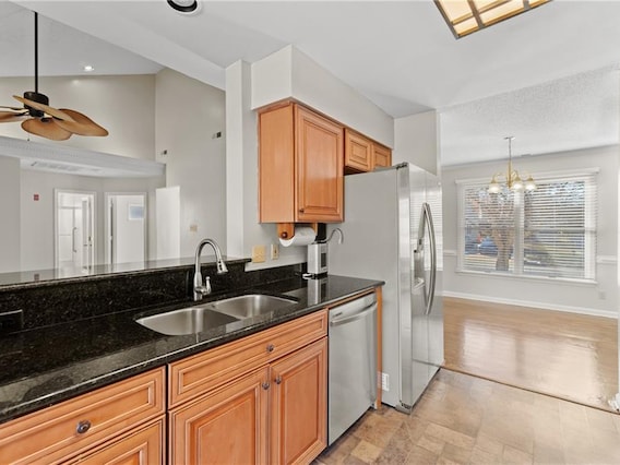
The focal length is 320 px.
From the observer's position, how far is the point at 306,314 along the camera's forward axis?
1.66 metres

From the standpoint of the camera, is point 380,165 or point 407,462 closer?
point 407,462

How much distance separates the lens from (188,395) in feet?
3.67

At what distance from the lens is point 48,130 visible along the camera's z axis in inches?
137

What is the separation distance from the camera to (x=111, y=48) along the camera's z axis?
4.38 meters

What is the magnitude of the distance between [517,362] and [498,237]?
3.04 m

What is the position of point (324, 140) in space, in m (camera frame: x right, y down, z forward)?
(0.11, -0.69, 2.40)

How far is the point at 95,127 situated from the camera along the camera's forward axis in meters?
3.42

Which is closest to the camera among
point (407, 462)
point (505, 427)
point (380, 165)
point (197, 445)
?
point (197, 445)

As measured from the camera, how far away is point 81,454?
2.81ft

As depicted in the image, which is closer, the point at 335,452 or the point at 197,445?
the point at 197,445

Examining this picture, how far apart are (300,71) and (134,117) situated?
17.4 feet

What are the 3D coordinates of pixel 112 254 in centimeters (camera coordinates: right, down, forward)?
(-424, 48, 672)

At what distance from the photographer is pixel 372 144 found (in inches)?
119

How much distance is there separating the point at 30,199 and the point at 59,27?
3.74 meters

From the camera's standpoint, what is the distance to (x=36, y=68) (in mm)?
3720

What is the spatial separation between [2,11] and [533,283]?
7.57m

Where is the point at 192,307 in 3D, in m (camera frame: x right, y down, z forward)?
(-0.64, 0.41, 1.71)

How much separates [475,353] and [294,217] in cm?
262

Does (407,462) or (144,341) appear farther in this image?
(407,462)

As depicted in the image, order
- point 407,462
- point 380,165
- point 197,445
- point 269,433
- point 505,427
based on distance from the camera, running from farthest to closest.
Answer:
point 380,165, point 505,427, point 407,462, point 269,433, point 197,445

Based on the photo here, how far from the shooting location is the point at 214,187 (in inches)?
188

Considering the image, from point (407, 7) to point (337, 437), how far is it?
8.11ft
